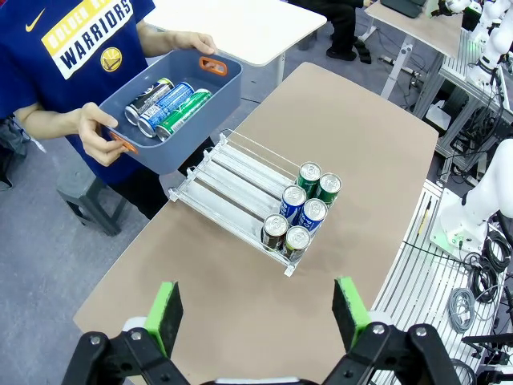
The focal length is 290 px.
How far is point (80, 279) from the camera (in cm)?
147.1
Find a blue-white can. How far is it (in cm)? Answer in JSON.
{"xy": [294, 194], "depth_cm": 62.1}
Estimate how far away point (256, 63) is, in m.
1.06
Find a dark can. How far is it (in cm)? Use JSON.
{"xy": [159, 88], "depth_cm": 60.8}
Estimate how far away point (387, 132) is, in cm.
90.0
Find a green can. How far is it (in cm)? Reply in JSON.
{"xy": [179, 116], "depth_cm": 58.5}
